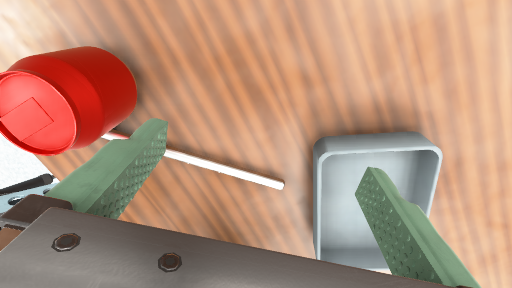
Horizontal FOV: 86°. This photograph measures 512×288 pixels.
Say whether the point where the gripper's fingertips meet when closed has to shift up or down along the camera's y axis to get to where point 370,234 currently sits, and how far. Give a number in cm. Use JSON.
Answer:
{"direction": "down", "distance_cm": 6.9}

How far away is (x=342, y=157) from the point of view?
8.01 inches

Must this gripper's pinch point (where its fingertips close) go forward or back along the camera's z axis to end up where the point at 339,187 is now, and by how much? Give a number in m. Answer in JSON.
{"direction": "forward", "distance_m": 0.063}

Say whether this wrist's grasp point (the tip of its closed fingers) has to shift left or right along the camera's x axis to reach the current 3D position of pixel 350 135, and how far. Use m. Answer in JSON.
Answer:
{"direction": "right", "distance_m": 0.061}

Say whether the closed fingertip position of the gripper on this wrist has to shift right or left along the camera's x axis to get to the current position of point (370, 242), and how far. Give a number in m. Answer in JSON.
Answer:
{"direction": "right", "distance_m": 0.093}

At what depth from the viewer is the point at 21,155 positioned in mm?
1290

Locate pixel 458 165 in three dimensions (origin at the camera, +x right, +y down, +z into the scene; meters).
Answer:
(0.151, 0.016, 0.204)

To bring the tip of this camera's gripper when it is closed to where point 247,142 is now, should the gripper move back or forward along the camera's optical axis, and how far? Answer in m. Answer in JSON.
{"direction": "forward", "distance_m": 0.053}

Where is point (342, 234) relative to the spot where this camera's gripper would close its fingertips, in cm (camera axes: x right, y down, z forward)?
(6.9, 6.9, 8.3)

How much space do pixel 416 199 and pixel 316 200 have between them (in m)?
0.08

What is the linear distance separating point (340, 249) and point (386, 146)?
11.0 centimetres

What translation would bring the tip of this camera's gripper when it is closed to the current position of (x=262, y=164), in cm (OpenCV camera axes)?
(-0.1, 0.7, 6.1)

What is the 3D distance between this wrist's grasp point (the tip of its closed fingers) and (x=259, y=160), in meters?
0.06

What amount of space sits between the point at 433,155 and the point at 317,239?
0.325 feet

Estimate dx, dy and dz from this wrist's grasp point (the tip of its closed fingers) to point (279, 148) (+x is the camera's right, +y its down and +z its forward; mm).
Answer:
(12, -5, 54)

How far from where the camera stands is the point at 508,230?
22.8cm

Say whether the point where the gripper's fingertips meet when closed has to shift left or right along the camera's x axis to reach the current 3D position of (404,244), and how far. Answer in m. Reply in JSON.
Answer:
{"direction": "right", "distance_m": 0.053}

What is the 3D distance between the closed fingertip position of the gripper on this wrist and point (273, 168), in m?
0.06

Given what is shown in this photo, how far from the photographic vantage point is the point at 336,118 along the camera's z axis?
19.4 centimetres

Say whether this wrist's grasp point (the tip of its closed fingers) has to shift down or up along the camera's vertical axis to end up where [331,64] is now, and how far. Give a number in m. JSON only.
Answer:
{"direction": "up", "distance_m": 0.060}
